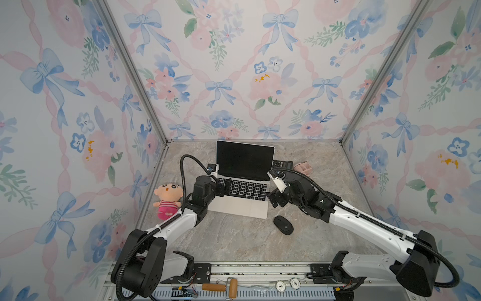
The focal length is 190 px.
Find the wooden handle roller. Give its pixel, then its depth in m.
(231, 284), 0.715 m
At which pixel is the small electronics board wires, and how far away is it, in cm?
(185, 290), 72.8 cm
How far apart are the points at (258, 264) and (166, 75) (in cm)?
97.2
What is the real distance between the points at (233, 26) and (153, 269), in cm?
89.4
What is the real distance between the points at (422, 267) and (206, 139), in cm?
110.5
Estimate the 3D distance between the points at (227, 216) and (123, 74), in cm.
81.4
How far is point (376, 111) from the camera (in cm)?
96.5
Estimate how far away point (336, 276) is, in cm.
67.5
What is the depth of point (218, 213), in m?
0.916
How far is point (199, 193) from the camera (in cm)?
66.2
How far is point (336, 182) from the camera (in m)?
1.029
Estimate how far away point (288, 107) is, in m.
1.076
